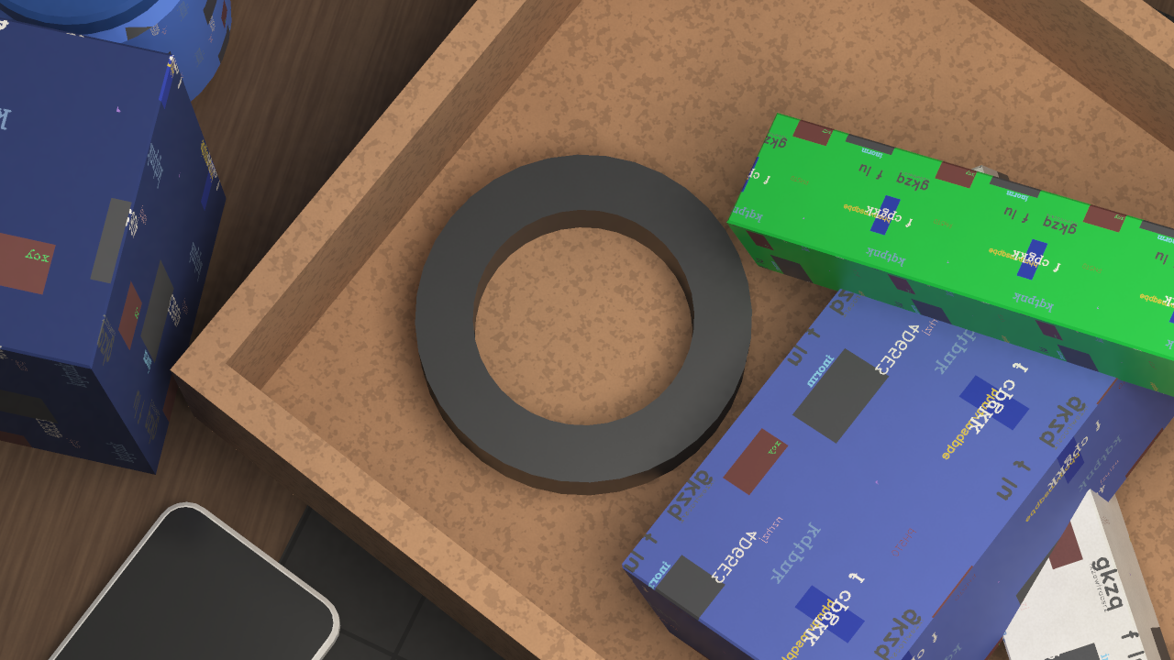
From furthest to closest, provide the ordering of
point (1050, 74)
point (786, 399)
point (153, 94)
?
point (1050, 74) > point (786, 399) > point (153, 94)

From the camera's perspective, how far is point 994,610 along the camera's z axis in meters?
1.211

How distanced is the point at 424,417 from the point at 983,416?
0.203m

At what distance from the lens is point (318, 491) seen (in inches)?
47.96

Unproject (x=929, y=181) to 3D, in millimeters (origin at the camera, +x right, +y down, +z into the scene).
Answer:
(111, -48, 1200)

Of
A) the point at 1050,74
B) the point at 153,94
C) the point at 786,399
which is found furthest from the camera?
the point at 1050,74

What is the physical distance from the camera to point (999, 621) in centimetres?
122.0

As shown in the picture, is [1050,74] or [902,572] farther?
[1050,74]

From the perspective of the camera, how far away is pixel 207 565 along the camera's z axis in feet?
4.146

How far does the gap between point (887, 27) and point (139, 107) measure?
1.007ft

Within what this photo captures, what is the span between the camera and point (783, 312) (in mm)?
1291

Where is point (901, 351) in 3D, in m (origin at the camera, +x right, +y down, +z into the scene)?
(0.104, 0.007, 1.218)

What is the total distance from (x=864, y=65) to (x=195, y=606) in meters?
0.303

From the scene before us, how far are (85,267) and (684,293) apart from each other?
25.3cm

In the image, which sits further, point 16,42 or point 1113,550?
point 1113,550

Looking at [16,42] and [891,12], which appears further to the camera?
[891,12]

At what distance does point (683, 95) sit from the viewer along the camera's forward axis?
51.54 inches

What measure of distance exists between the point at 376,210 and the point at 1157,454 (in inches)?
11.14

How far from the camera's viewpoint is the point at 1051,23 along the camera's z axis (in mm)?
1279

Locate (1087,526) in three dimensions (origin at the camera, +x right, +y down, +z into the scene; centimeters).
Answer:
(16.5, 6.5, 122.1)

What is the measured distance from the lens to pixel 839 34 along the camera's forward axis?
1314mm

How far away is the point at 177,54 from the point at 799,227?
222mm

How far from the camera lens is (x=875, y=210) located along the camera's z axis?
1.202 metres
